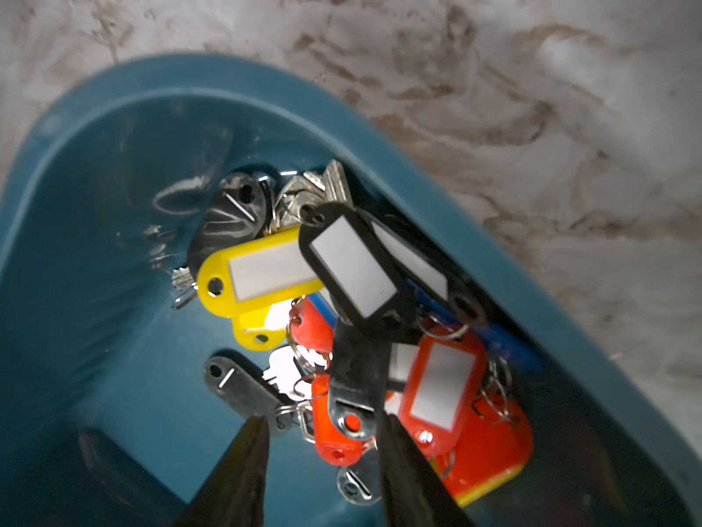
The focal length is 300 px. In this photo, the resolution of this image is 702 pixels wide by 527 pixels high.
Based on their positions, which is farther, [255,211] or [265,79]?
[255,211]

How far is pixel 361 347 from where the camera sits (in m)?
0.11

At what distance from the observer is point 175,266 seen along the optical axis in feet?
0.39

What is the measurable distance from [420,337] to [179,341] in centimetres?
11.0

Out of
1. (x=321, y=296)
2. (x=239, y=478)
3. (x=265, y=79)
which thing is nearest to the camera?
(x=265, y=79)

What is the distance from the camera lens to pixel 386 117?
3.99 inches

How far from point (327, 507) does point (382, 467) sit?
0.306 feet

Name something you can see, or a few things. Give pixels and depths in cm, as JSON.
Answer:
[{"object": "storage box", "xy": [91, 114], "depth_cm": 4.5}, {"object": "red tag", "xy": [332, 434], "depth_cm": 12.7}]

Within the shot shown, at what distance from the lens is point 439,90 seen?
98 mm

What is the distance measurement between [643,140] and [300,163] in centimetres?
10.6

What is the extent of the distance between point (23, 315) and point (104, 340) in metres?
0.06

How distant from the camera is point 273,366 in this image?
5.19 inches

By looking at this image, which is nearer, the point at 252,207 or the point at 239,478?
the point at 239,478

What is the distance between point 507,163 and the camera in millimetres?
103

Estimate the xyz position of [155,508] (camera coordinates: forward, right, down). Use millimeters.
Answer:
(169, -119, 139)

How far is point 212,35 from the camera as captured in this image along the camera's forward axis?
0.320 feet

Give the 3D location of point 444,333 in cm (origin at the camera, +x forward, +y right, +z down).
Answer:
(10.3, 3.1, 2.2)

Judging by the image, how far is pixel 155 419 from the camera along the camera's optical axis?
15.1 cm
